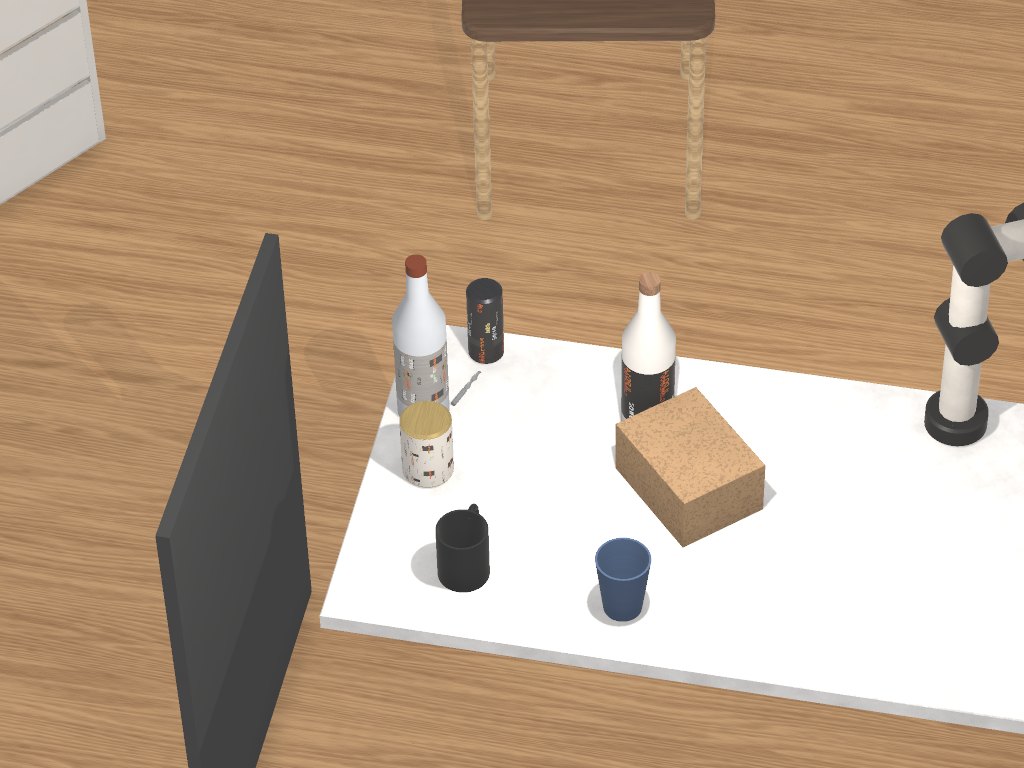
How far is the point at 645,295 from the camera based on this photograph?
15.546 ft

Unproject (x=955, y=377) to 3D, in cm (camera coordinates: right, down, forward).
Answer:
(62.7, -0.9, 483.8)

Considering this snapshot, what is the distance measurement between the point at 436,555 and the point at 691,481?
14.65 inches

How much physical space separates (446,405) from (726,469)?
1.461 ft

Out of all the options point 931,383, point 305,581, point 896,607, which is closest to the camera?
point 896,607

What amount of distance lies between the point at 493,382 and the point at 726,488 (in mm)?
442

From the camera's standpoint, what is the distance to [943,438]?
490.8cm

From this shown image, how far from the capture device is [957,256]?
183.48 inches

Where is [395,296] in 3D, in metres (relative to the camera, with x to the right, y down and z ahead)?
(-0.208, -0.156, 6.116)

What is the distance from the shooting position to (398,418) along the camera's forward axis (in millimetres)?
4973

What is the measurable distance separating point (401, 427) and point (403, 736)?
80.2 centimetres

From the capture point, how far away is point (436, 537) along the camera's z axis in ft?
15.421

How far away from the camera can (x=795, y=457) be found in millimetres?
4908

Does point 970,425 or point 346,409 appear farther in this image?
point 346,409

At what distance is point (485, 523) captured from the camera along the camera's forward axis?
4711 mm

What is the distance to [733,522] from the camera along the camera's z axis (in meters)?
4.822

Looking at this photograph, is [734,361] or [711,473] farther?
[734,361]
